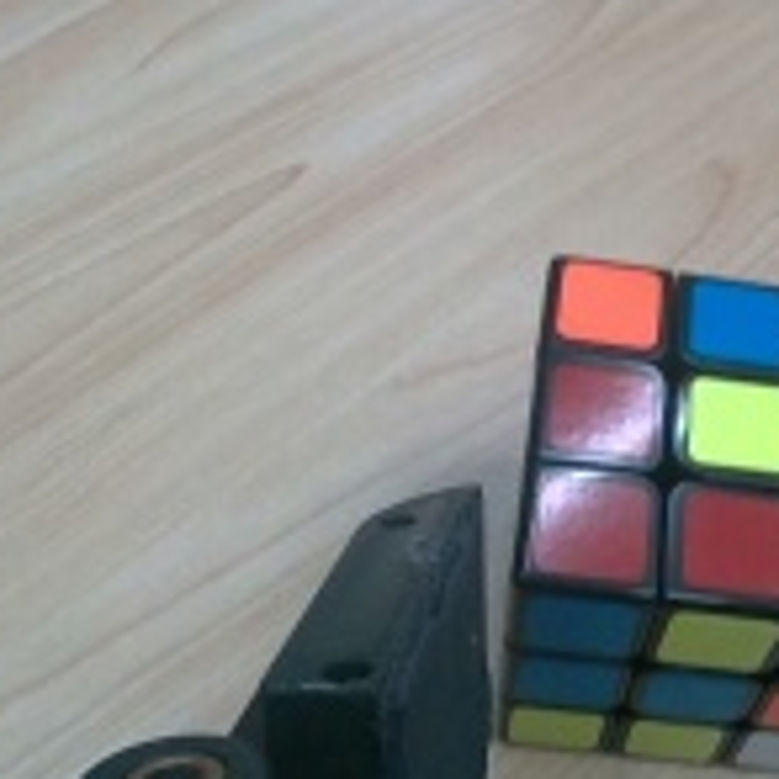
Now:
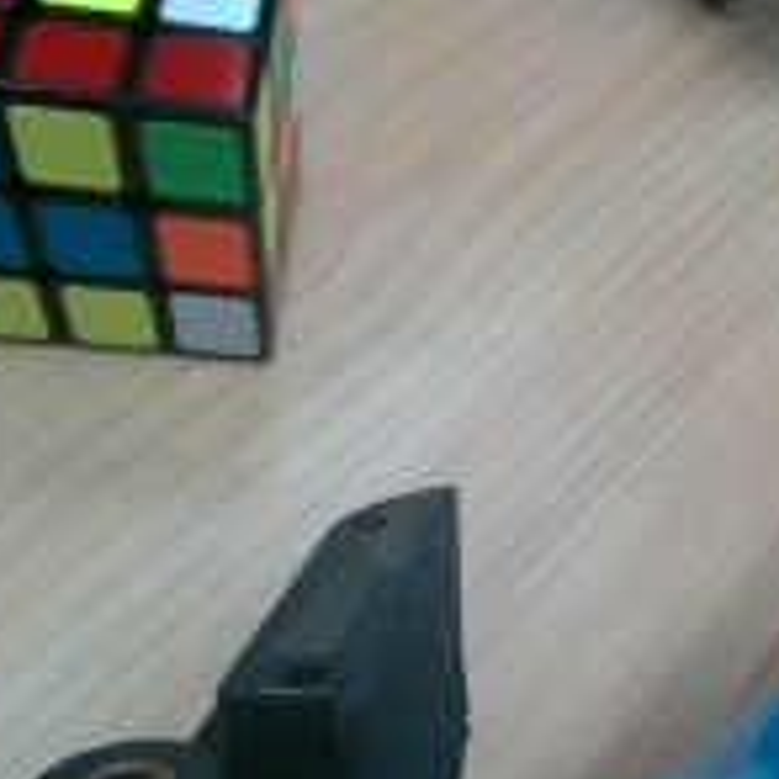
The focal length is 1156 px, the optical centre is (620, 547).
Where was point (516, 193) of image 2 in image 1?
out of view
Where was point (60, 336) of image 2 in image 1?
[607, 748]
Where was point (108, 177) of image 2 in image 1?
[749, 661]
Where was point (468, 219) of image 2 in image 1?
out of view
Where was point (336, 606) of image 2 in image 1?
on the gripper
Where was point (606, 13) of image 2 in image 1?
out of view
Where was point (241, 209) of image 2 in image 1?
out of view
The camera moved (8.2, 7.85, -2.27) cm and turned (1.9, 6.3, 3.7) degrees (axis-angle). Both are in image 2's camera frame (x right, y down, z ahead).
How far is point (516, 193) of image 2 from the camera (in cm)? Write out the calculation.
Match in image 1: out of view, so can't triangulate
Estimated depth ≈ 25.7 cm
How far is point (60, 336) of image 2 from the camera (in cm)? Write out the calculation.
Match in image 1: (607, 748)
Lens distortion: small
With the camera's turn undone = (607, 748) rotated by (-1.9, -6.3, -3.7) degrees = (493, 794)
Shift in y = 794 - 336 = 458 px
Pixels from centre = 794 - 547 = 247 px
Depth = (focal length × move down - pixels from centre × move ahead) / shift = (1156 × 7.85 - 247 × (-2.27)) / 458 = (9074.6 - (-560.69)) / 458 = 9635.29 / 458 = 21.0 cm
